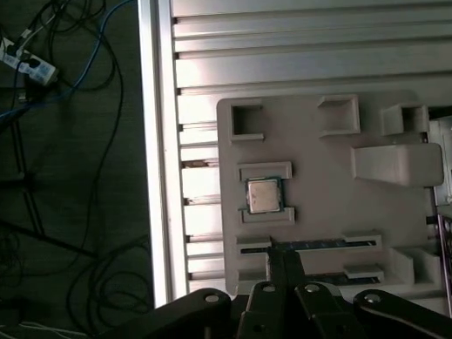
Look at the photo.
Taking the grey holder tray at pixel x=329, y=147 as the reference point, is the cpu to the right or to the left in the picture? left
Does the cpu measure wider than 2cm? Yes.
